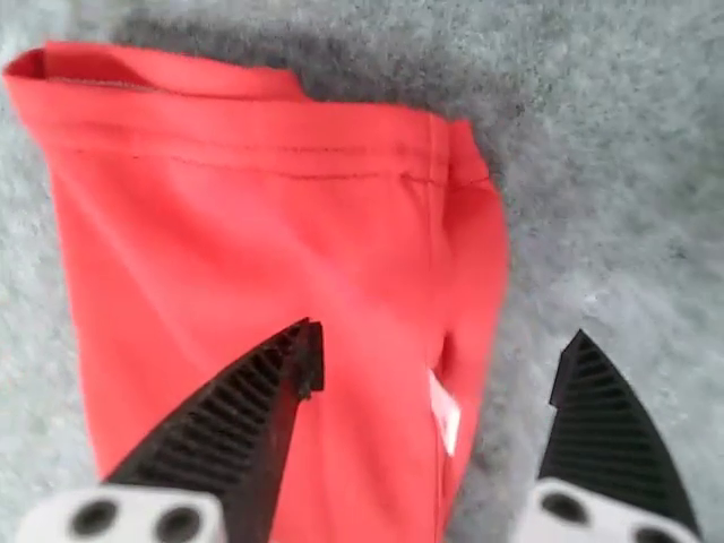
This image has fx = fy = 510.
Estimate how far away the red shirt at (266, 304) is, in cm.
17.7
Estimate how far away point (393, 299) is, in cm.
16.9
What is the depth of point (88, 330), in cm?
18.1
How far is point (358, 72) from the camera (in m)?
0.147
